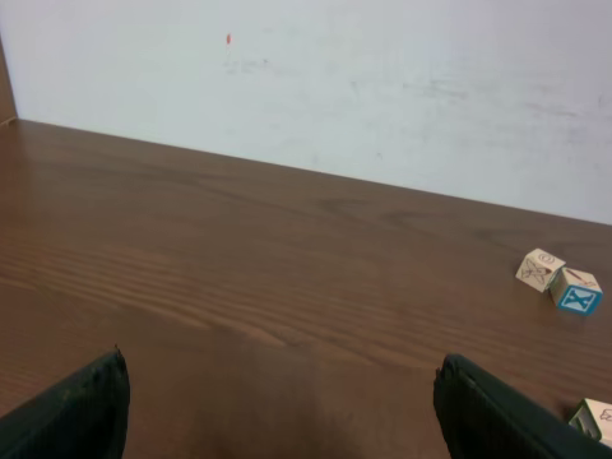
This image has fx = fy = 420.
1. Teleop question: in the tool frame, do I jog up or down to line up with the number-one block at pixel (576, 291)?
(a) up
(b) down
(b) down
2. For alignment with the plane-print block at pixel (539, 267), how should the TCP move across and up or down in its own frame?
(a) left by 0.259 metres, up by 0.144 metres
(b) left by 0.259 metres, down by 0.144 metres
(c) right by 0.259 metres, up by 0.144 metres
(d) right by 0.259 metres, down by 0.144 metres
(d) right by 0.259 metres, down by 0.144 metres
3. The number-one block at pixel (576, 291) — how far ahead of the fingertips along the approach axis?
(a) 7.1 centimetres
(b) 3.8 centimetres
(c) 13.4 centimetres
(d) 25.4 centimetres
(d) 25.4 centimetres
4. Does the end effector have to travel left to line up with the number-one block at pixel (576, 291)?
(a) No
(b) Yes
(a) No
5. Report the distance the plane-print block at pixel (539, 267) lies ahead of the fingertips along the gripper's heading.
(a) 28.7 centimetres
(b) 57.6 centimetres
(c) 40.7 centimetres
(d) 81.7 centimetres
(a) 28.7 centimetres
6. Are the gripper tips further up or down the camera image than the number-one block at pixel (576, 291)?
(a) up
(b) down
(b) down
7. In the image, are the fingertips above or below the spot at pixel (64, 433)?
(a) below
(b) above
(b) above
